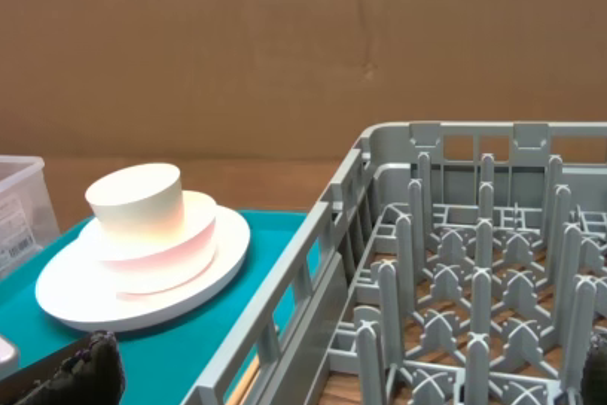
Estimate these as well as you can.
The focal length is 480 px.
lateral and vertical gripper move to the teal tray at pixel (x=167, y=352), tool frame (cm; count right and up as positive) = (-13.5, -18.9)
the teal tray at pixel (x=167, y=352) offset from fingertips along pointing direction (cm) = 19.6
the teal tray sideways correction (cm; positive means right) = -13.5
